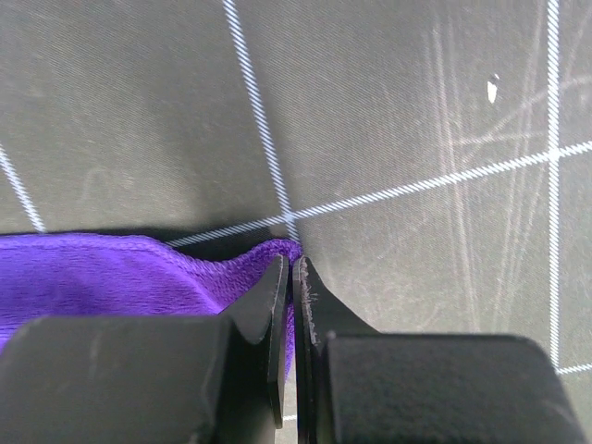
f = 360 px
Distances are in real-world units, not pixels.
How distant is pixel column 145, row 405 from pixel column 574, row 95? No need to be exact.
0.16 m
How distant is pixel column 285, row 102 from pixel column 490, row 173? No need to be exact.
0.08 m
How distant is pixel column 366, row 200 from pixel column 543, row 371? No need to be exact.
0.12 m
